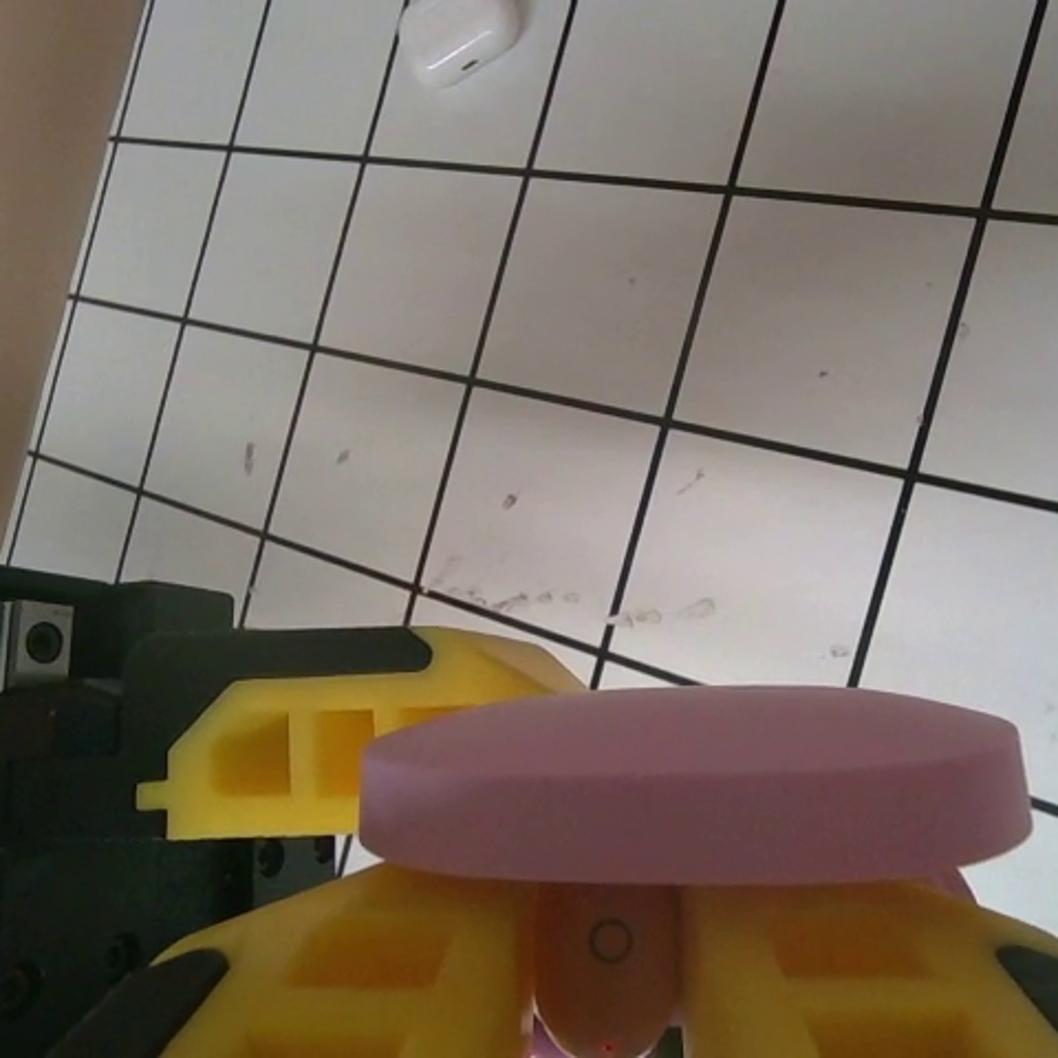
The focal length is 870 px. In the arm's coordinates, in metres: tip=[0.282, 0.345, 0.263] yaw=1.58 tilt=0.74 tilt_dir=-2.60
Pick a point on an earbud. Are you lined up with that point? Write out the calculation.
Earbud: pixel (461, 36)
Where the gripper would land if lowered vertically: (607, 859)
Error right in the image ≈ -0.166 m
Error up in the image ≈ 0.316 m
Image right, in the arm's axes = (cos(yaw), sin(yaw)) = (cos(1.58), sin(1.58)) = (-0.009, 1.000)
Image up, in the arm's axes = (-sin(yaw), cos(yaw)) = (-1.000, -0.009)
Move = error right × image right + error up × image up = -0.166 × (-0.009, 1.000) + 0.316 × (-1.000, -0.009) = (-0.315, -0.169) m
Goal = tip + move = (0.282, 0.345) + (-0.315, -0.169) = (-0.033, 0.176) m
Distance to move = √((-0.315)² + (-0.169)²) = 0.357 m
Lined up (within 0.02 m)? 0.357 ≥ 0.02, so no
